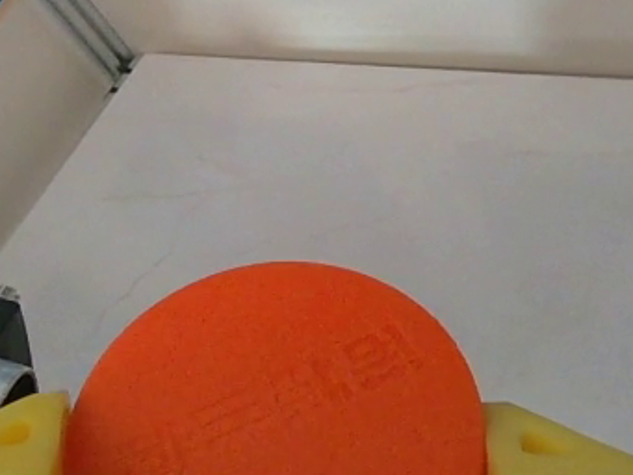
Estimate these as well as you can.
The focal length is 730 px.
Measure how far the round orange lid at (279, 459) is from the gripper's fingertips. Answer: 1.4 cm
